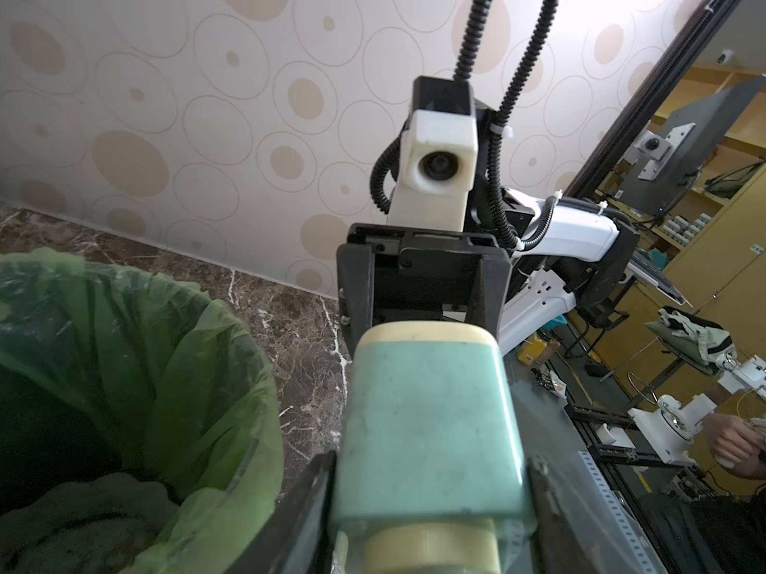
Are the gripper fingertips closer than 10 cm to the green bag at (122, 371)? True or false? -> false
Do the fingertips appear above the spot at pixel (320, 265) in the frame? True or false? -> false
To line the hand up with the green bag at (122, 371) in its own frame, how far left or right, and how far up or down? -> left: 22.7 cm / down: 7.1 cm
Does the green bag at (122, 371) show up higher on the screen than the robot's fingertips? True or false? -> true
